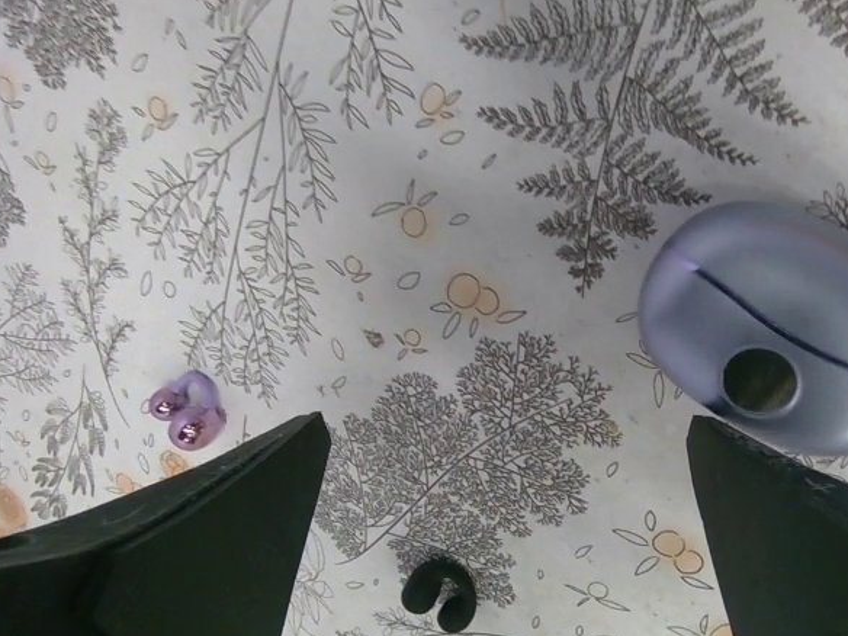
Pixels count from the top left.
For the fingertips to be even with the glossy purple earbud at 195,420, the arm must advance four centimetres.
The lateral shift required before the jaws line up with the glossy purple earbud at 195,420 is eleven centimetres left.
